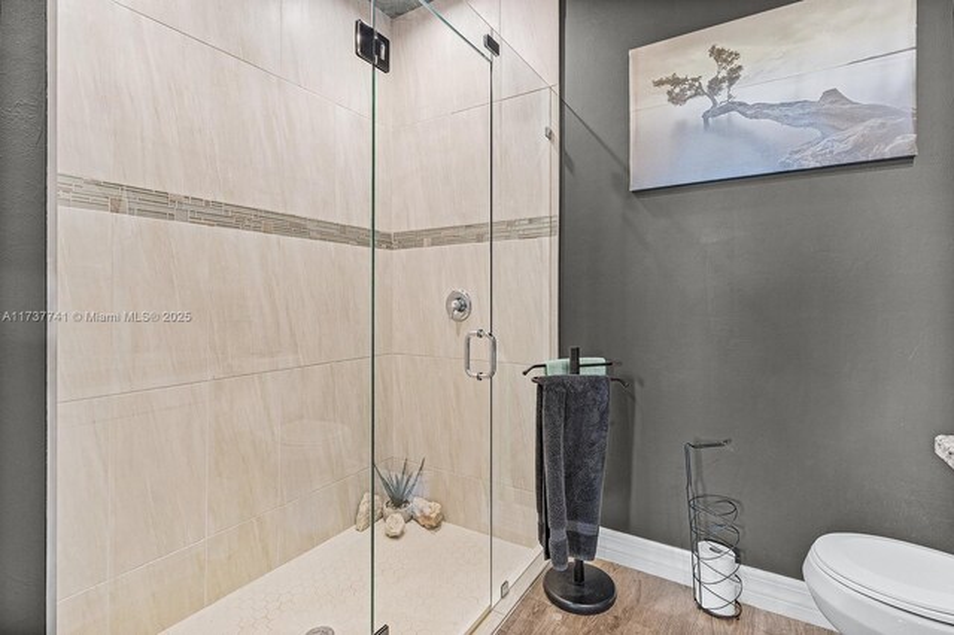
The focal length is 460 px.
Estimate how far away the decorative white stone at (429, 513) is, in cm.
155.0
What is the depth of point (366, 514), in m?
1.507
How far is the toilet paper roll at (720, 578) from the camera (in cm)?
169.1
